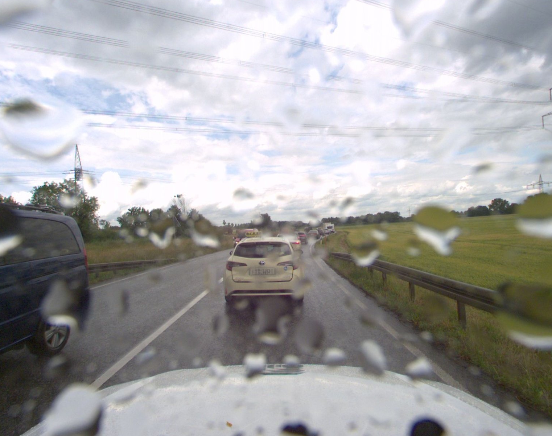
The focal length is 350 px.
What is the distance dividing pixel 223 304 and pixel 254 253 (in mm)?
1286

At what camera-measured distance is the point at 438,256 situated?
2432cm

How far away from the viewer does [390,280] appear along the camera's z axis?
9.19 metres

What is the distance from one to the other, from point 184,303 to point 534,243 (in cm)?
3345

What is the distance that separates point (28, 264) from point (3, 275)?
422 mm

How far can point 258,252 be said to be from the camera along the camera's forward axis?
859cm

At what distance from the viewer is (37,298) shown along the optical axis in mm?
4143

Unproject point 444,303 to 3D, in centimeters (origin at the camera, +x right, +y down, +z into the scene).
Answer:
(316, 160, 663)

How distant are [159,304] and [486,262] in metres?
19.3

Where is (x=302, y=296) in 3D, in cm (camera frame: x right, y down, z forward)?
(53, 158, 710)

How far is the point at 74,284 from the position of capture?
4.97 metres

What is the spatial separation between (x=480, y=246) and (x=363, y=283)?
1055 inches

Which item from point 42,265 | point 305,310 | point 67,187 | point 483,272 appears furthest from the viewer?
point 67,187

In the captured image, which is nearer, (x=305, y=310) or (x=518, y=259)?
(x=305, y=310)

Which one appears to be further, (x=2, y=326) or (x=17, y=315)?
(x=17, y=315)

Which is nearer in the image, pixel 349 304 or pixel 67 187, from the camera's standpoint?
pixel 349 304

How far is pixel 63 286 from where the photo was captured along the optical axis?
4.79m

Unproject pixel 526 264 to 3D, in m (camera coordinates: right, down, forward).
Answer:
(12.83, 2.35, 18.18)

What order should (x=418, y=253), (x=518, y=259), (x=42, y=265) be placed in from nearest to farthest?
(x=42, y=265) < (x=518, y=259) < (x=418, y=253)

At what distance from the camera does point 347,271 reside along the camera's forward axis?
12238 millimetres

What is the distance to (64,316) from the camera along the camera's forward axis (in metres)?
4.65

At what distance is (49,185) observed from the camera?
210 feet

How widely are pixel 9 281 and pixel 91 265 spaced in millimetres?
1715
